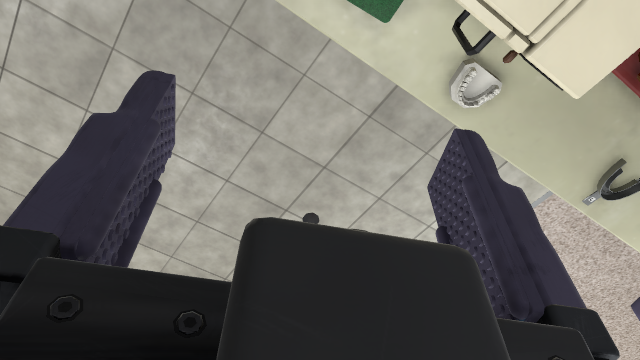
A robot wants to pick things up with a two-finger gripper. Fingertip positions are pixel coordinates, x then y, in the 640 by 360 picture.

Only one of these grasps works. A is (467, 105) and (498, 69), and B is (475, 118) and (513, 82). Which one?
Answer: A

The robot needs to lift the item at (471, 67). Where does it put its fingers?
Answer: [[445, 99], [499, 69]]

